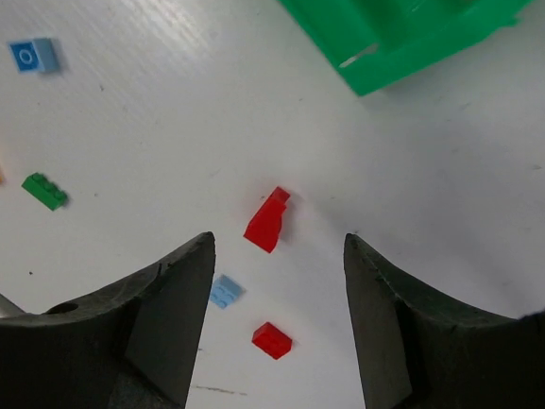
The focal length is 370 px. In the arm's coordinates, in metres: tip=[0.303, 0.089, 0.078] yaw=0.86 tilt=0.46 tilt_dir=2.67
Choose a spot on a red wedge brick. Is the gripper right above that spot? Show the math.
Red wedge brick: at (267, 221)
Where the gripper would land: (296, 178)
Error right in the picture ≈ -0.014 m
Error up in the picture ≈ -0.022 m
Picture right, in the arm's axes = (cos(yaw), sin(yaw)) = (cos(0.86), sin(0.86)) = (0.652, 0.758)
Picture up, in the arm's axes = (-sin(yaw), cos(yaw)) = (-0.758, 0.652)
Move = error right × picture right + error up × picture up = -0.014 × (0.652, 0.758) + (-0.022) × (-0.758, 0.652) = (0.008, -0.025) m
Target = tip + move = (0.303, 0.089) + (0.008, -0.025) = (0.311, 0.064) m
Length of the move = √(0.008² + (-0.025)²) = 0.026 m
Lined up (within 0.02 m)? 0.026 ≥ 0.02, so no
